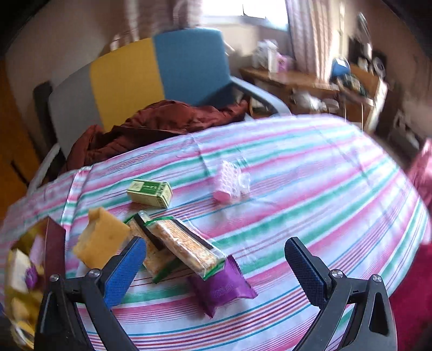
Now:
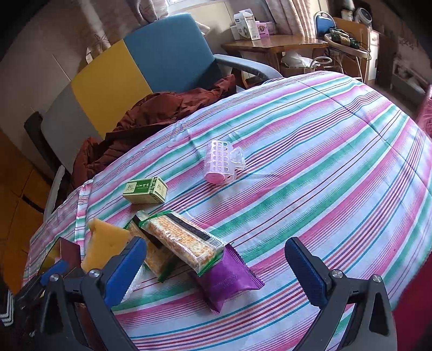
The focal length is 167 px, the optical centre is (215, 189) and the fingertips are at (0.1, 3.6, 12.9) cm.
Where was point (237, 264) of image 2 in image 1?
[236, 274]
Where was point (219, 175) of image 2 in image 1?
[226, 194]
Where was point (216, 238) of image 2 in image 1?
[218, 249]
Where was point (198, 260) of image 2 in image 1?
[204, 265]
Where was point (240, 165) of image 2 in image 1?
[245, 189]
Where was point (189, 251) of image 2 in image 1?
[195, 256]
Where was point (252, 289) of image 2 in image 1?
[247, 297]
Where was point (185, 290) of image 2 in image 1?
[179, 294]
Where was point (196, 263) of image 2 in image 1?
[201, 268]
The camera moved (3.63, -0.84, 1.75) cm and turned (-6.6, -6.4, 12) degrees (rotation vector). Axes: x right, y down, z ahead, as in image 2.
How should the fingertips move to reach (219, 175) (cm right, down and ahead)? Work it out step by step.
Same point in image 1: (226, 194)
Lens distortion: small
Corrected for the turn = (226, 194) rotated by (6.6, 6.4, -12) degrees = (244, 170)
Parallax in x = 244 - 219 = 25 px
Pixels from centre = 244 - 215 = 29 px
Depth = (focal length * move right - pixels from centre * move ahead) / parallax = (167 * 3.63 - 29 * 1.75) / 25 = (606.21 - 50.75) / 25 = 555.46 / 25 = 22.2 cm
Right of the camera = (x - centre x) * depth / focal length = (219 - 215) * 22.2 / 167 = 0.5 cm
Down from the camera = (y - centre y) * depth / focal length = (175 - 189) * 22.2 / 167 = -1.9 cm
Offset = (right, down, depth) - fingertips = (0.5, -1.9, 22.2) - (0.1, 3.6, 12.9) = (0.4, -5.5, 9.3) cm
Between the fingers? no
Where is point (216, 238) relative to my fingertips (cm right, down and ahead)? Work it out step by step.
Same point in image 1: (218, 249)
Lens distortion: small
Corrected for the turn = (218, 249) rotated by (6.6, 6.4, -12) degrees = (246, 225)
Parallax in x = 246 - 216 = 30 px
Pixels from centre = 246 - 215 = 31 px
Depth = (focal length * move right - pixels from centre * move ahead) / parallax = (167 * 3.63 - 31 * 1.75) / 30 = (606.21 - 54.25) / 30 = 551.96 / 30 = 18.4 cm
Right of the camera ~ 0.2 cm
Down from the camera ~ 5.6 cm
Offset = (right, down, depth) - fingertips = (0.2, 5.6, 18.4) - (0.1, 3.6, 12.9) = (0.1, 2.0, 5.5) cm
Between the fingers? no
